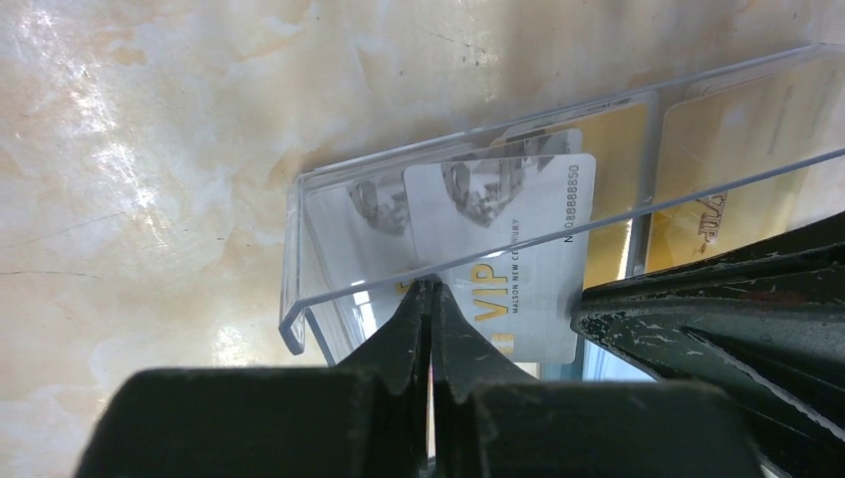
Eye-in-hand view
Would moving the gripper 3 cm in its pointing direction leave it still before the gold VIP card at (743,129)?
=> yep
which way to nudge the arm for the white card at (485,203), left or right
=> Right for the white card at (485,203).
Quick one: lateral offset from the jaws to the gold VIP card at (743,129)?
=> Just about 108 mm right.
